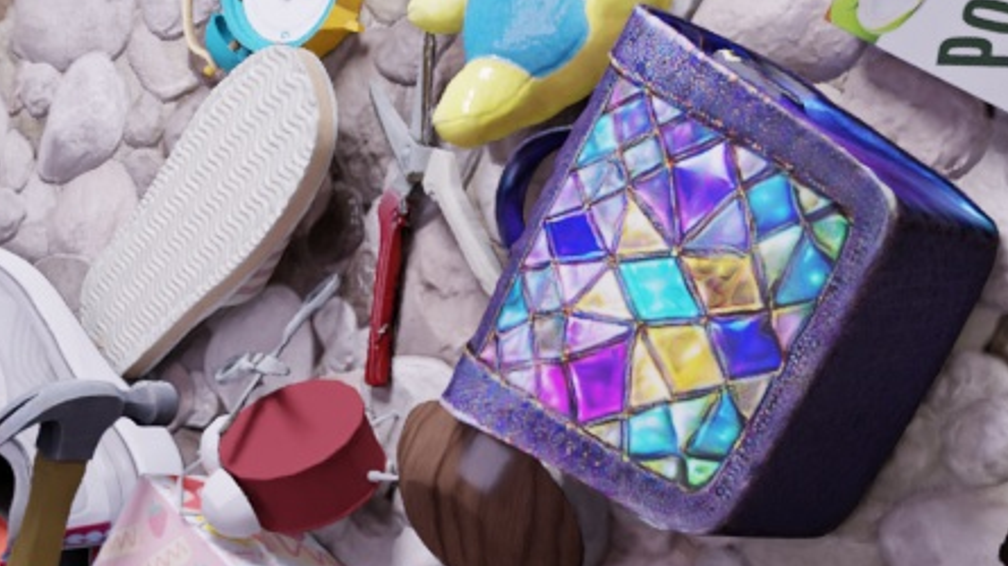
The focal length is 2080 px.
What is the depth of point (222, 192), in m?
1.194
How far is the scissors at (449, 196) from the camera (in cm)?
111.3
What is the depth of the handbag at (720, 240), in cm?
95.8
